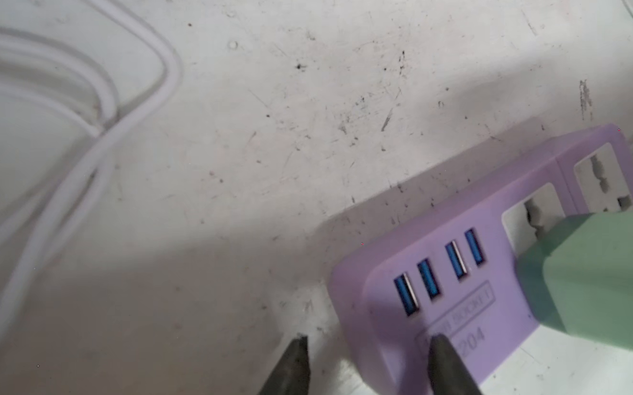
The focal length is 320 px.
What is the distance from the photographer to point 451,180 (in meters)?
0.143

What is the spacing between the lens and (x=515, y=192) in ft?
0.377

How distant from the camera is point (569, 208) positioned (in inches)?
4.79

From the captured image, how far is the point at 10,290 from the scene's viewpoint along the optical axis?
0.101 metres

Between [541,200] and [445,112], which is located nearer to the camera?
[541,200]

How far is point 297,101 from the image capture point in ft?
0.413

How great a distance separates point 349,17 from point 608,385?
22.1 centimetres

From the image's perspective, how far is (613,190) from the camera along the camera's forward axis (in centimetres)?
13.1

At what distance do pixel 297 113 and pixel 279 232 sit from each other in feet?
0.141

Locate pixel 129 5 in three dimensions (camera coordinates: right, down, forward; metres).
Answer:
(-0.061, -0.061, 0.113)

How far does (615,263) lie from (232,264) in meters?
0.117

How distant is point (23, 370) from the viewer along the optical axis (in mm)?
100

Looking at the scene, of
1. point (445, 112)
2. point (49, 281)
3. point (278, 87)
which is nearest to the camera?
point (49, 281)

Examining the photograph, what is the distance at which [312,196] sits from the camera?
0.124 meters

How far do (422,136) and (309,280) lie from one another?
7.6cm

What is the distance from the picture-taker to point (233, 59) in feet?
0.396

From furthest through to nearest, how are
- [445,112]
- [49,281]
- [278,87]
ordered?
[445,112], [278,87], [49,281]

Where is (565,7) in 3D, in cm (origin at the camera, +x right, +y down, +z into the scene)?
(16.3, -11.7, 18.0)

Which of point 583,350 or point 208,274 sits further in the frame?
point 583,350

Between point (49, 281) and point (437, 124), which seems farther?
point (437, 124)

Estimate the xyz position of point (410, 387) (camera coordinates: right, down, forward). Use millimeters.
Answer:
(28, 52, 95)

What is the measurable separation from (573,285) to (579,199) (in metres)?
0.054

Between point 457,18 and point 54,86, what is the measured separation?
0.167 metres
